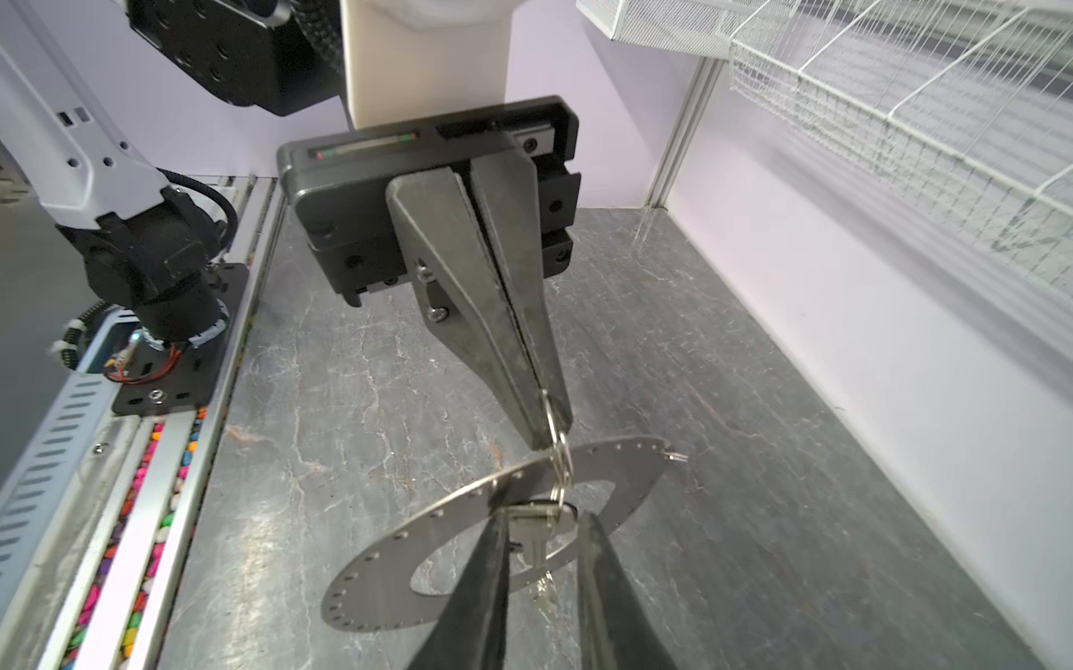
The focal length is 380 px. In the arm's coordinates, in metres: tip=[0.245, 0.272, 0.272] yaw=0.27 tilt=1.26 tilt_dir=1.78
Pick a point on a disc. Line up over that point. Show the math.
Disc: pixel (370, 598)
Spot straight below the gripper: (475, 663)
Error right in the picture ≈ -0.046 m
Error up in the picture ≈ -0.004 m
Picture right, in the arm's axes = (cos(yaw), sin(yaw)) = (cos(0.27), sin(0.27)) = (0.964, 0.267)
Picture up, in the arm's axes = (-sin(yaw), cos(yaw)) = (-0.267, 0.964)
Move = error right * picture right + error up * picture up = -0.046 * (0.964, 0.267) + (-0.004) * (-0.267, 0.964) = (-0.043, -0.016) m
Goal = tip + move = (0.245, 0.272) + (-0.043, -0.016) = (0.202, 0.256) m
Distance to move = sqrt((-0.043)^2 + (-0.016)^2) = 0.046 m
Lined up before the move (within 0.02 m)? 0.046 >= 0.02, so no
